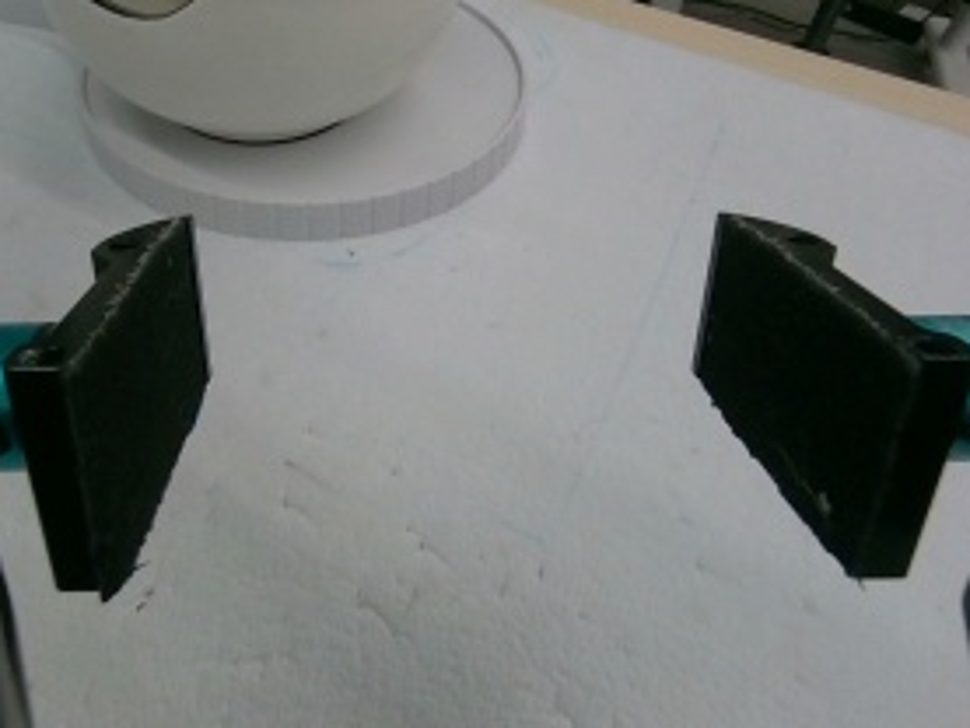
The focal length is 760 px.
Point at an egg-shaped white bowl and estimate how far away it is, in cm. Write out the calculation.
Location: (292, 43)
Edges: (50, 14), (449, 14)
Span in pixels = 449 - 50 = 399 px
True span: about 11.7 cm
Distance = focal length * true span / span in pixels = 760 * 11.7 / 399 = 22.3 cm
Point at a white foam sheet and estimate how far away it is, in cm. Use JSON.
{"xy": [477, 540], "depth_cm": 17.9}
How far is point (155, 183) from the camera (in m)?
0.246
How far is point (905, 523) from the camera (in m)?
0.078
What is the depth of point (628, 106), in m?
0.307
